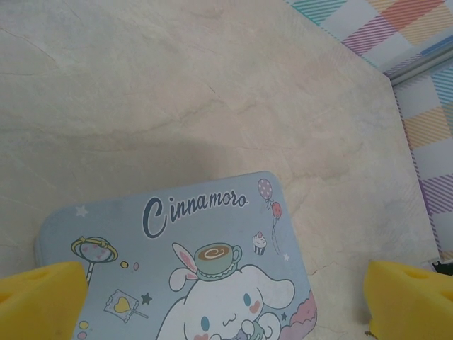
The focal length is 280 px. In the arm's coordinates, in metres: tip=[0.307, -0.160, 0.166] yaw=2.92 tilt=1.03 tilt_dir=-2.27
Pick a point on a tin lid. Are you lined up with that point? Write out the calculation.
Tin lid: pixel (213, 234)
Going straight down, the gripper lands at: (139, 282)
Offset right in the image ≈ 0.046 m
Offset up in the image ≈ 0.030 m
Image right, in the arm's axes = (cos(yaw), sin(yaw)) = (cos(2.92), sin(2.92)) = (-0.976, 0.220)
Image up, in the arm's axes = (-sin(yaw), cos(yaw)) = (-0.220, -0.976)
Move = offset right × image right + offset up × image up = 0.046 × (-0.976, 0.220) + 0.030 × (-0.220, -0.976) = (-0.051, -0.019) m
Target = tip + move = (0.307, -0.160) + (-0.051, -0.019) = (0.256, -0.179) m
Length of the move = √((-0.051)² + (-0.019)²) = 0.054 m
Lined up (within 0.02 m)? 0.054 ≥ 0.02, so no
